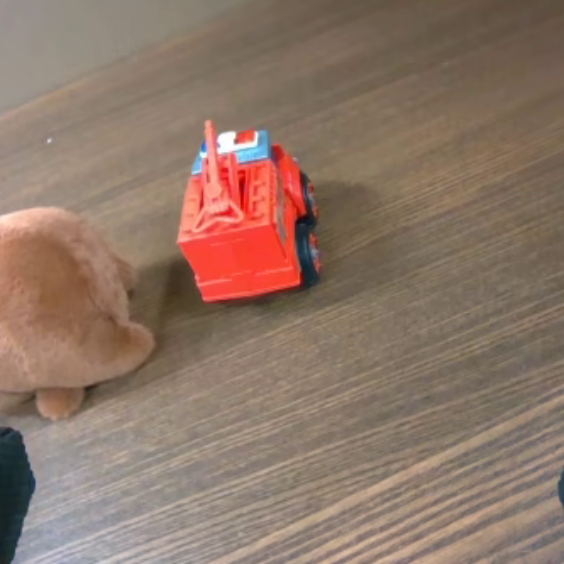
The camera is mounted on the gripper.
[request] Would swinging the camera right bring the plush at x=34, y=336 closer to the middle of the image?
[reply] no
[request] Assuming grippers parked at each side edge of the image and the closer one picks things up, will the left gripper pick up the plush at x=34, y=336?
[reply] yes
